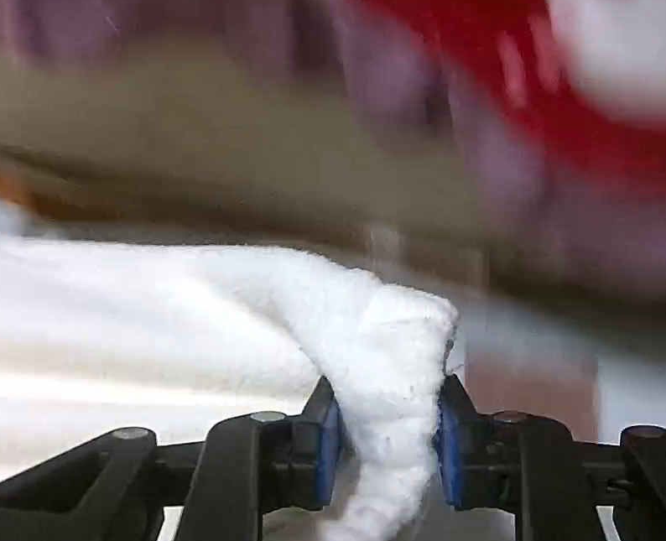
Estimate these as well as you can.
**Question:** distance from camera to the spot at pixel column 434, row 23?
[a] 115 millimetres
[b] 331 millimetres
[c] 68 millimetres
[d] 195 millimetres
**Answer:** [d]

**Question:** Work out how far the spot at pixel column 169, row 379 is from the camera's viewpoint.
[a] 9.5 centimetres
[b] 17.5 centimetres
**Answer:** [b]

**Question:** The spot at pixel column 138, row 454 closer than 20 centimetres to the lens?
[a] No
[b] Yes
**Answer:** [b]

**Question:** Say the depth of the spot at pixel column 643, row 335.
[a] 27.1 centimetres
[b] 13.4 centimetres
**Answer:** [a]

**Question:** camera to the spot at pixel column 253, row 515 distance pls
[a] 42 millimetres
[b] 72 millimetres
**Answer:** [b]

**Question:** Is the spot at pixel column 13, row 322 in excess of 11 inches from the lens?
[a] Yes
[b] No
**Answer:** [b]

